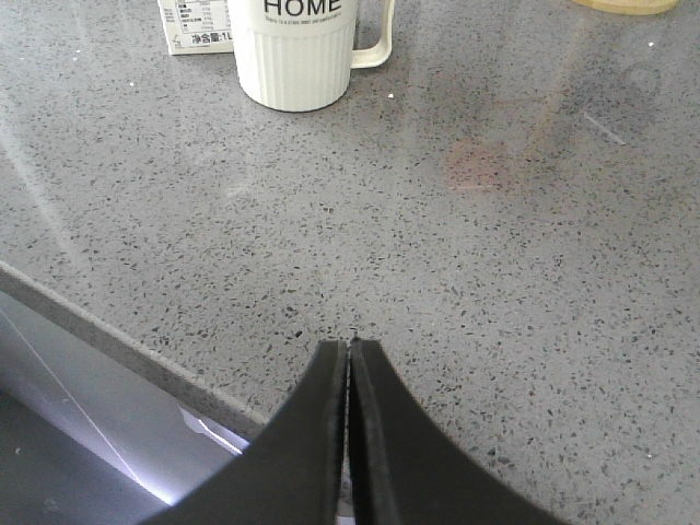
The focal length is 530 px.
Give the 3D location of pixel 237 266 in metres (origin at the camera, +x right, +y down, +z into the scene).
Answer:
(-0.056, 0.007, 0.258)

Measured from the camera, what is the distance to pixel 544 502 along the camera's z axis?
0.202 metres

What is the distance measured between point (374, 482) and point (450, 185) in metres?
0.249

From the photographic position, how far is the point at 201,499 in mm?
61

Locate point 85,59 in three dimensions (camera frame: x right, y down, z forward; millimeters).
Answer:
(-172, -123, 346)

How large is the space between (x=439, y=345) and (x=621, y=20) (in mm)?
324

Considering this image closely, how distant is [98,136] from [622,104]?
1.068ft

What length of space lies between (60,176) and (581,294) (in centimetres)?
27.4

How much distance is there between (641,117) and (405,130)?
154 millimetres

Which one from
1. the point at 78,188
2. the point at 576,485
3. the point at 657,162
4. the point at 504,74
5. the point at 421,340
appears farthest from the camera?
the point at 504,74

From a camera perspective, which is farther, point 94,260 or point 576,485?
point 94,260

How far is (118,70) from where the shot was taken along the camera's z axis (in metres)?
0.342

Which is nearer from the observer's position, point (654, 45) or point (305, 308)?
point (305, 308)

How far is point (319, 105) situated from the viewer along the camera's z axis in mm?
328

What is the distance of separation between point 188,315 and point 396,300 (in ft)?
0.312

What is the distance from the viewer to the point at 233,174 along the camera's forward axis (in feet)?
0.969

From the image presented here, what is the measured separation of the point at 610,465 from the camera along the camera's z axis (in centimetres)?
21.2

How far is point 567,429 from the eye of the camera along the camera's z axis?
0.719 feet

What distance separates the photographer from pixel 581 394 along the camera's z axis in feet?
0.749

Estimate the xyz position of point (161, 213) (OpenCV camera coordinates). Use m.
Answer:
(-0.099, -0.019, 0.275)

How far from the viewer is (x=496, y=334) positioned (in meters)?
0.243

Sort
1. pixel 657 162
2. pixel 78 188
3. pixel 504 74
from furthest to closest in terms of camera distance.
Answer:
pixel 504 74 > pixel 657 162 > pixel 78 188

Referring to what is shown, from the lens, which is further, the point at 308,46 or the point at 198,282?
the point at 308,46
